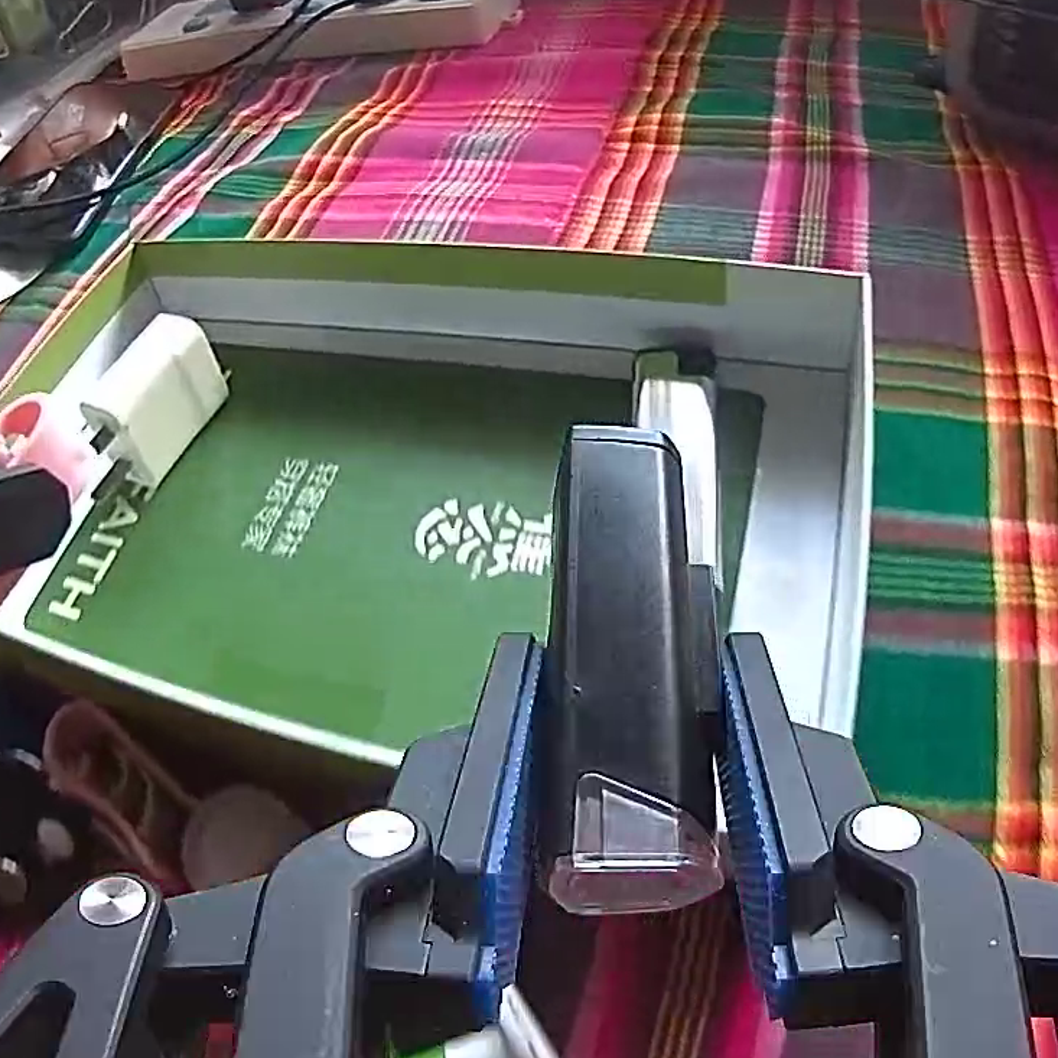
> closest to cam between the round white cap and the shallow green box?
the round white cap
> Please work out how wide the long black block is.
0.022m
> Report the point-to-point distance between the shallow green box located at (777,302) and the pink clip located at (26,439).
0.186m
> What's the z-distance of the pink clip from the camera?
0.151m
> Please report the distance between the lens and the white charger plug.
0.226m
